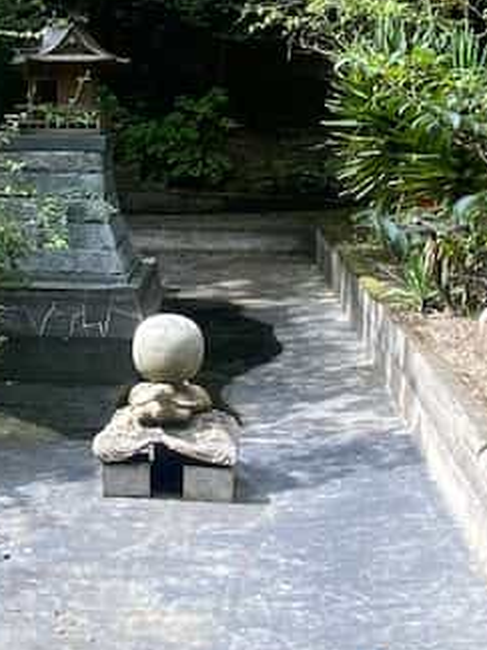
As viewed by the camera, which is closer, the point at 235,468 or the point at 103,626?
the point at 103,626

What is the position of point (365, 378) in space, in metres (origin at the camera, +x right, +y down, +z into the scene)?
(0.95, 0.41, 10.58)

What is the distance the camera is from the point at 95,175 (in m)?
11.4

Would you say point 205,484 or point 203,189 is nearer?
point 205,484

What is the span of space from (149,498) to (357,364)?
3958 millimetres

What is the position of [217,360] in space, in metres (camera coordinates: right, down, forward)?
(-0.23, 0.29, 11.24)

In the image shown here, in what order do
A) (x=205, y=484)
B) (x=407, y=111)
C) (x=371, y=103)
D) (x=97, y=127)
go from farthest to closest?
1. (x=97, y=127)
2. (x=205, y=484)
3. (x=371, y=103)
4. (x=407, y=111)

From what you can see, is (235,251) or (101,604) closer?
(101,604)

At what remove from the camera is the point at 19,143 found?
11.5 meters

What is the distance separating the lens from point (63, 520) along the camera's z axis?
6998mm

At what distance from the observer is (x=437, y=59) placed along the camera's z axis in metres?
3.36

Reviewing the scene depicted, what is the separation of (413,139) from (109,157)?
9.05 metres

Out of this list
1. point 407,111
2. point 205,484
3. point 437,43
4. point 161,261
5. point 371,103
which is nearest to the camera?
point 407,111

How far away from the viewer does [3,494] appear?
7380 millimetres

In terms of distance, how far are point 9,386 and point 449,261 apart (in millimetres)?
3597

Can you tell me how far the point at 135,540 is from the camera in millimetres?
6760

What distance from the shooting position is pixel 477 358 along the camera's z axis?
30.0ft

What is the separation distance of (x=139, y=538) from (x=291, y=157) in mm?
15566

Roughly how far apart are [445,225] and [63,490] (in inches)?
197

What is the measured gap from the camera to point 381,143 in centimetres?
479

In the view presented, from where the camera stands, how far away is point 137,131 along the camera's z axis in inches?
826

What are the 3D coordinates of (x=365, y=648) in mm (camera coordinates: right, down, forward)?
(474, 1270, 5438)

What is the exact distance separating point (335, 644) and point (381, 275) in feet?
24.2
